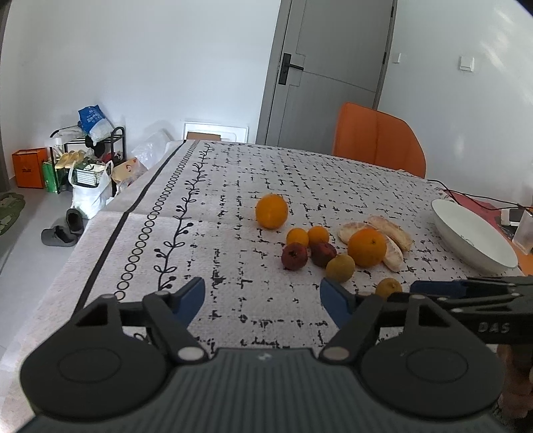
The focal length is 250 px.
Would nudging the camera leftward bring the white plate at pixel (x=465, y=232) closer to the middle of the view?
no
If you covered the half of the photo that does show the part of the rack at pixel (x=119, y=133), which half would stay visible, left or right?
right
